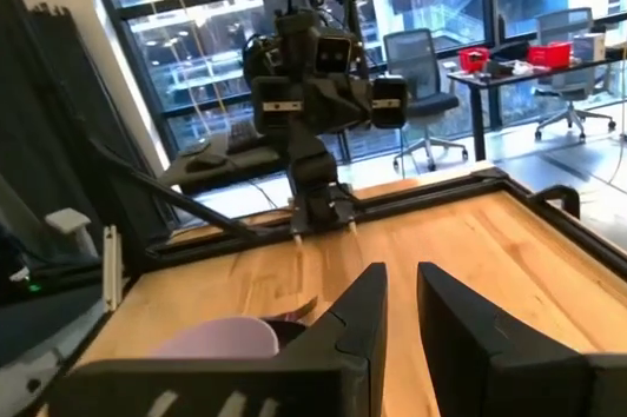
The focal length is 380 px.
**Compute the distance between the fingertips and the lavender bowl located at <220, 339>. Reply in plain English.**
36.5 centimeters, roughly.

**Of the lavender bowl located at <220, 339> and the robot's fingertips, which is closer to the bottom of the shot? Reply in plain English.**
The lavender bowl located at <220, 339> is closer to the bottom edge than the robot's fingertips.

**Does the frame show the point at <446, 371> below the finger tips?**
Yes.

